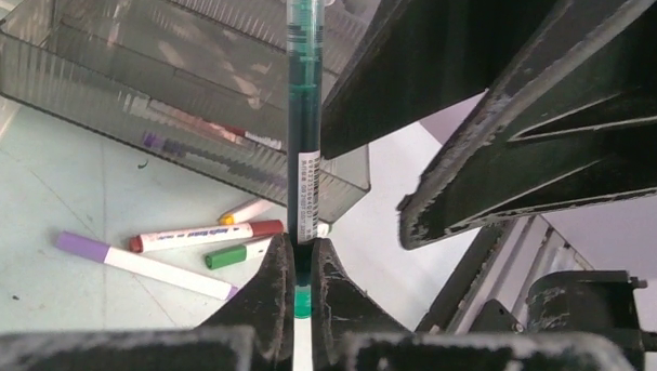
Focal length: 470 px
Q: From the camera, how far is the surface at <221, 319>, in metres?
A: 0.084 metres
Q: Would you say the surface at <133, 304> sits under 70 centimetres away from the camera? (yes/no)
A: yes
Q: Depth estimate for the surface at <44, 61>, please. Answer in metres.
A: 0.253 metres
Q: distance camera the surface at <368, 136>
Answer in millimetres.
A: 163 millimetres
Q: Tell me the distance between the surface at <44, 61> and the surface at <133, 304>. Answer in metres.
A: 0.156 metres
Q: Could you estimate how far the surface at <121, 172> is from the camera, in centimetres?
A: 35.0 centimetres
